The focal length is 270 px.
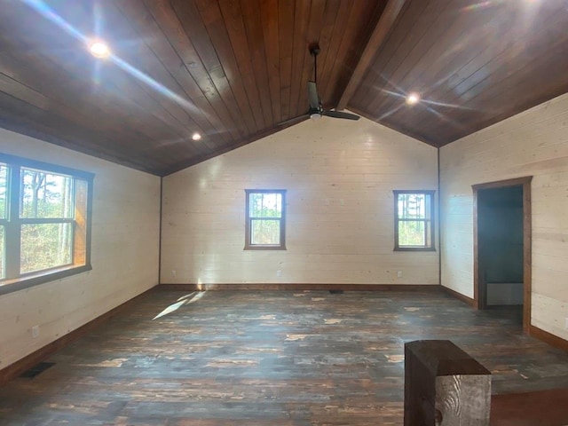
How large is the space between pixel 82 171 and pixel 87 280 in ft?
4.92

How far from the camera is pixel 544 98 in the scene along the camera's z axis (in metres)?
3.33

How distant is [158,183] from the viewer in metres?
5.75

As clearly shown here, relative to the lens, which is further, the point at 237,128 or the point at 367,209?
the point at 367,209

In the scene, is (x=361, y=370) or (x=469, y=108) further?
(x=469, y=108)

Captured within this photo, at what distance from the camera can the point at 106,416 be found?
2.13 m

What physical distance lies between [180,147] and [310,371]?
400 cm

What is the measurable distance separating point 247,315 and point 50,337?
2450 millimetres

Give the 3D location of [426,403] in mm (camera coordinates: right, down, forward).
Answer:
(307, 410, 571)

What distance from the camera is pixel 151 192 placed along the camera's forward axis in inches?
215

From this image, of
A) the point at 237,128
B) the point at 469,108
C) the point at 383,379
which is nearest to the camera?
the point at 383,379

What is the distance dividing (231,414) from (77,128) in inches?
132

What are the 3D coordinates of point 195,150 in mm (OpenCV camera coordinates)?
(-1732, -1227, 5207)

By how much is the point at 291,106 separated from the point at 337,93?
2.79 feet

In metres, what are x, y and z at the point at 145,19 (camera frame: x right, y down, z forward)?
(-0.97, -1.36, 1.86)

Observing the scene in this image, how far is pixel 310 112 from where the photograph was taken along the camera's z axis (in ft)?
11.1

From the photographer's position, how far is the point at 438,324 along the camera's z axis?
3.95 metres

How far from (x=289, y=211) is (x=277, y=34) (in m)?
3.68

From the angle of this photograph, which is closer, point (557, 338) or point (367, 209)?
point (557, 338)

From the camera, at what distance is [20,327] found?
270 cm

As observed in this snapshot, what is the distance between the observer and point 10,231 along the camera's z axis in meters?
2.66

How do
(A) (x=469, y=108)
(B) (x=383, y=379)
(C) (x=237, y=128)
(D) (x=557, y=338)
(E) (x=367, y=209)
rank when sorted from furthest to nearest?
(E) (x=367, y=209)
(C) (x=237, y=128)
(A) (x=469, y=108)
(D) (x=557, y=338)
(B) (x=383, y=379)

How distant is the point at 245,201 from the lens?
19.2ft
